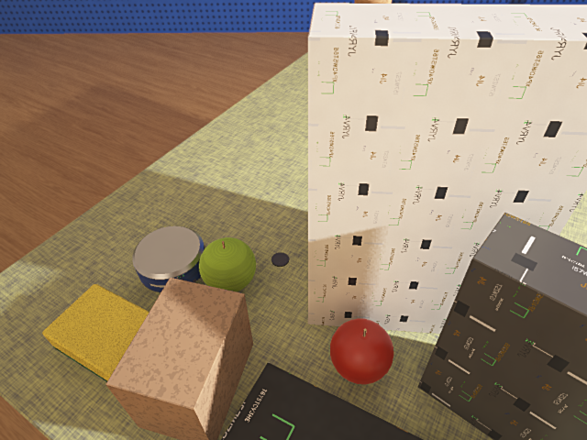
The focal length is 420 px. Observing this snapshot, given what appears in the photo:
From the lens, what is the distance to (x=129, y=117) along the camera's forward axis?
7.569ft

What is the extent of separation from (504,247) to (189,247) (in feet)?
1.149

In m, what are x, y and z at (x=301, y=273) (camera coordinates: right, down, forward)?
(0.010, 0.066, 0.520)

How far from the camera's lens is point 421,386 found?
1.344 feet

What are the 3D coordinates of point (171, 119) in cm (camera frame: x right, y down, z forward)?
(-65.9, -54.4, 228.3)

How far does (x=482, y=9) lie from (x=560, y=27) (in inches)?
1.89

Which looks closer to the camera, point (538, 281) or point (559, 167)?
point (538, 281)

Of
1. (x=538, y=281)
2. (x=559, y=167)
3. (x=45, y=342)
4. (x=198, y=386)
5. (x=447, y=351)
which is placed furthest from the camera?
(x=45, y=342)

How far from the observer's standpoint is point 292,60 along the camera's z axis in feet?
9.122

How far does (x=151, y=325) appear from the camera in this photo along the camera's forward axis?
366mm

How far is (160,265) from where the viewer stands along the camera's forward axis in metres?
0.489

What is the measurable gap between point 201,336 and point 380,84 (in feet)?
0.804

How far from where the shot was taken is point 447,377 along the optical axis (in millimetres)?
372

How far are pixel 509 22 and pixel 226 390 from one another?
0.360 meters

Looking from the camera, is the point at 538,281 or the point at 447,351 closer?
the point at 538,281

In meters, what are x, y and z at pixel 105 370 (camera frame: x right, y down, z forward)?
(-0.179, 0.144, 0.402)

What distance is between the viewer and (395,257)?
0.376 m

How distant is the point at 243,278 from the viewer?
0.471 m

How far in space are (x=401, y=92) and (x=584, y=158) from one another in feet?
0.450

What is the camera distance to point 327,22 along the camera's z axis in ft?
0.857

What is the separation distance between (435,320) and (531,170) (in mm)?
199

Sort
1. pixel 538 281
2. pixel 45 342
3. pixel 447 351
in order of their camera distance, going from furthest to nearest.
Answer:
1. pixel 45 342
2. pixel 447 351
3. pixel 538 281

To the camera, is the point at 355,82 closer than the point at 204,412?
Yes
